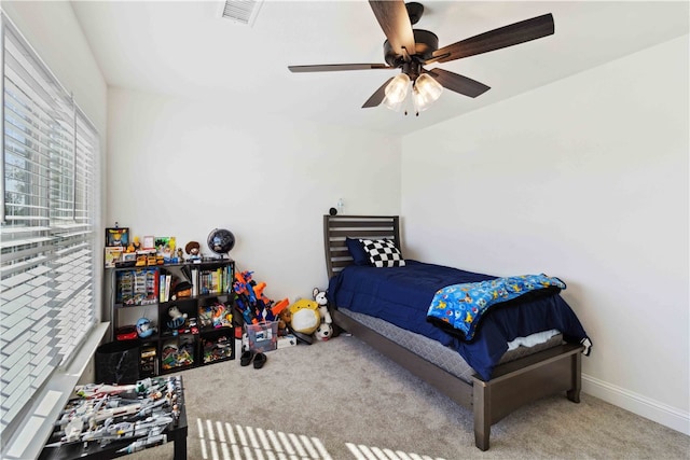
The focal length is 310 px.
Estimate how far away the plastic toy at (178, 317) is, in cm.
276.8
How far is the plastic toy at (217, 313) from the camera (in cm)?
292.4
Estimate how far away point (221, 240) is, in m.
3.025
